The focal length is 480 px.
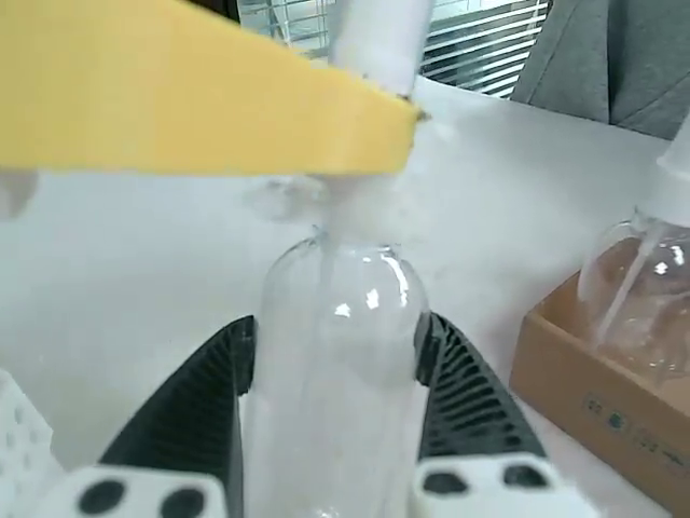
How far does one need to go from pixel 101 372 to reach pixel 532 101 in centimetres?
49.4

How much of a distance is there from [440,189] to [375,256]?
30.8cm

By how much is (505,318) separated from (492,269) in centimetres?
4.7

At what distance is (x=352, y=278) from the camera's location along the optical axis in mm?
119

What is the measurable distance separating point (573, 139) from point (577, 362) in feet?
1.098

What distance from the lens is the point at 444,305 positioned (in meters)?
0.299

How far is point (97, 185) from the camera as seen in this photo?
45.7 centimetres

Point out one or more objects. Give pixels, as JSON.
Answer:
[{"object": "clear bottle", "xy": [340, 324]}]

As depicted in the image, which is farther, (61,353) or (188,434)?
(61,353)

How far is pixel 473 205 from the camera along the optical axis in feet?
1.278

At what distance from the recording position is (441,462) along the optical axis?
80 millimetres

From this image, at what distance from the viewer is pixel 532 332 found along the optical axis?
21.6cm

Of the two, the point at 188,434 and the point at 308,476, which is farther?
the point at 308,476

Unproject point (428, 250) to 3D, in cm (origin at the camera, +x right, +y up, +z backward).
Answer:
(5.2, 0.6, -34.5)

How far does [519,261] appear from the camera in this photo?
1.080 ft

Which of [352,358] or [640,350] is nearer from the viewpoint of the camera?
[352,358]

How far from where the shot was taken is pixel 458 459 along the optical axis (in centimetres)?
8.2

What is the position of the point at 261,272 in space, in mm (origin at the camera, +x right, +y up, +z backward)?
(-66, -9, -339)
